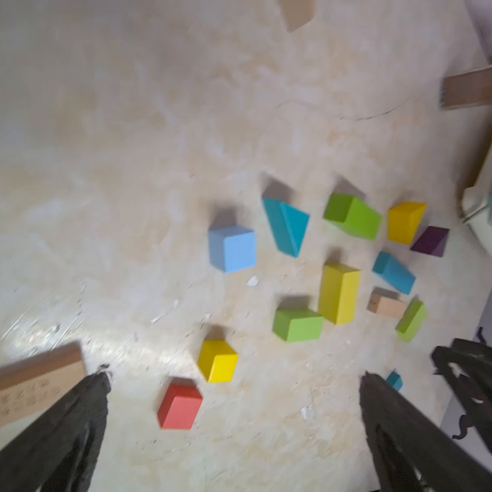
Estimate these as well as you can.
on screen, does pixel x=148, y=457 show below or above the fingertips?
below
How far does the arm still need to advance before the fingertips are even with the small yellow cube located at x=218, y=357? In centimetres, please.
about 11 centimetres
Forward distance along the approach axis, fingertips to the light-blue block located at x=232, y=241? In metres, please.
about 0.13 metres
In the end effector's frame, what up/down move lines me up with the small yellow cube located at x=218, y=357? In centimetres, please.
11 centimetres down
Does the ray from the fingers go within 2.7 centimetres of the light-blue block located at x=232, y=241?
yes
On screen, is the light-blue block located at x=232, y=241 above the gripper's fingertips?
yes
